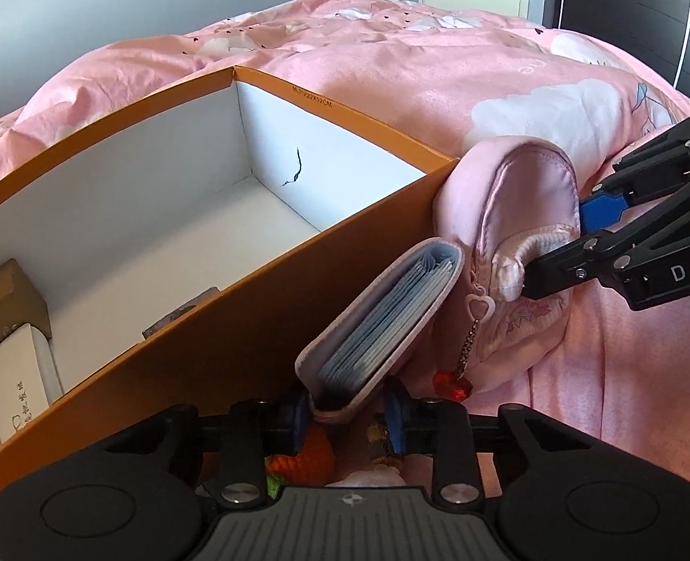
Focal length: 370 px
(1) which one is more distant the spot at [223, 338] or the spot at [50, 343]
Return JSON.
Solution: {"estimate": "spot at [50, 343]"}
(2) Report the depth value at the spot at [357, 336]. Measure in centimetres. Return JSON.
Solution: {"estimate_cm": 12.1}
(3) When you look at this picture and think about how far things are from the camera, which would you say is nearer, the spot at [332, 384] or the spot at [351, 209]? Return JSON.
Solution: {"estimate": "spot at [332, 384]"}
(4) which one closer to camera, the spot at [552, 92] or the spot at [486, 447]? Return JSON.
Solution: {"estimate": "spot at [486, 447]"}
